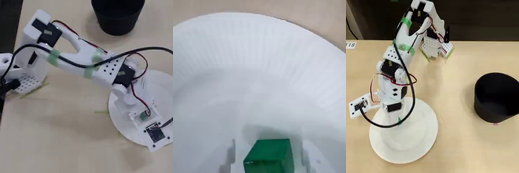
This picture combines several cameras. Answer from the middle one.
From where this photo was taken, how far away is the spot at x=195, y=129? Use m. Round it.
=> 0.12 metres
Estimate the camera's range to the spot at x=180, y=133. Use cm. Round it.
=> 13 centimetres
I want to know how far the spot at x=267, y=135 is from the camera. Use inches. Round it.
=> 4 inches
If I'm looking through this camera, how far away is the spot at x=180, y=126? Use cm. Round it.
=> 12 centimetres
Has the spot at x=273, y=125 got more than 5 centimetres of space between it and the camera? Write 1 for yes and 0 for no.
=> 1
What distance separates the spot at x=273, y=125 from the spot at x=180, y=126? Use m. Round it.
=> 0.07 metres
